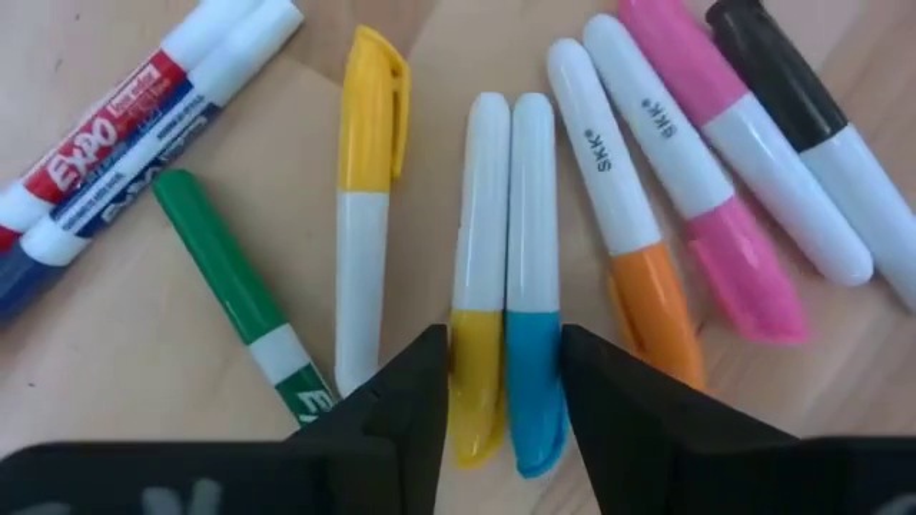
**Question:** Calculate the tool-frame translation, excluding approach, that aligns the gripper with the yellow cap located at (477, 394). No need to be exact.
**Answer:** 1cm to the left, then 1cm down

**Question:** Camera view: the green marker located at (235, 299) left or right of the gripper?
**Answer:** left

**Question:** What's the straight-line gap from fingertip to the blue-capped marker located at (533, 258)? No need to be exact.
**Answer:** approximately 2cm

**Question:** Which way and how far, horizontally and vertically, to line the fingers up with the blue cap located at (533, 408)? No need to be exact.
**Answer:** 1cm to the right, then 1cm down

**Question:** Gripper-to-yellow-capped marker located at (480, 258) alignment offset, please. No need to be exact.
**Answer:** 1cm to the left, then 2cm up

